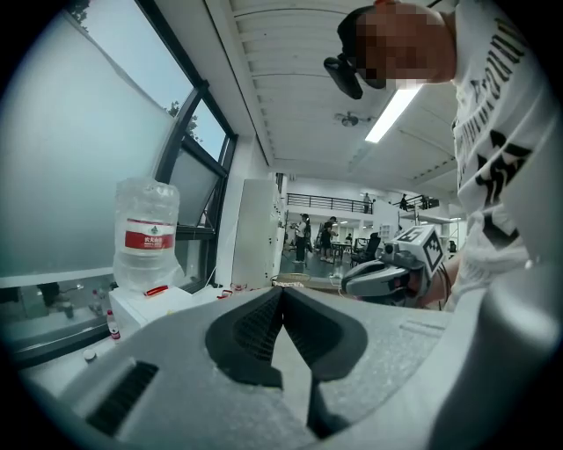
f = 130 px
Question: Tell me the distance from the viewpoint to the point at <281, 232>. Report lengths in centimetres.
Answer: It's about 266 centimetres away.

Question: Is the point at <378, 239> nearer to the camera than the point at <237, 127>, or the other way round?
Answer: The point at <237, 127>, I think.

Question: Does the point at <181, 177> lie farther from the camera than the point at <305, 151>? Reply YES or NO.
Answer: NO

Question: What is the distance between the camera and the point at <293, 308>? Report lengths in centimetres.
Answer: 9 centimetres or so.

